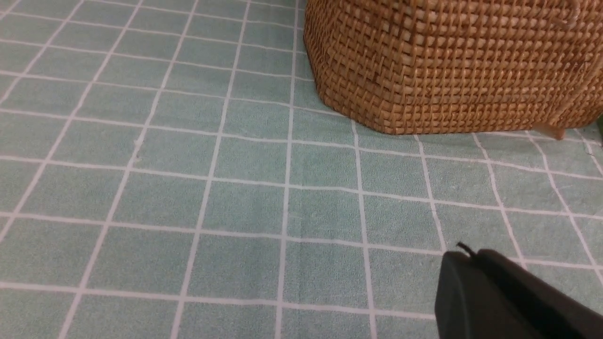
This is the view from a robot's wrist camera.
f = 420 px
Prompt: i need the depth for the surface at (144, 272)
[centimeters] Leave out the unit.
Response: 22.6

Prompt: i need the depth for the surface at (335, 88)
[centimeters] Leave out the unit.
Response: 33.8

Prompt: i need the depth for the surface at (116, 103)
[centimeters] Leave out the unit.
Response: 31.6

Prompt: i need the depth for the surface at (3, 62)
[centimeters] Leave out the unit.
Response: 32.9

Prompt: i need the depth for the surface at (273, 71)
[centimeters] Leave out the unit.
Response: 37.5

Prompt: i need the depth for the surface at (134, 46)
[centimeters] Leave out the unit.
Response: 37.0

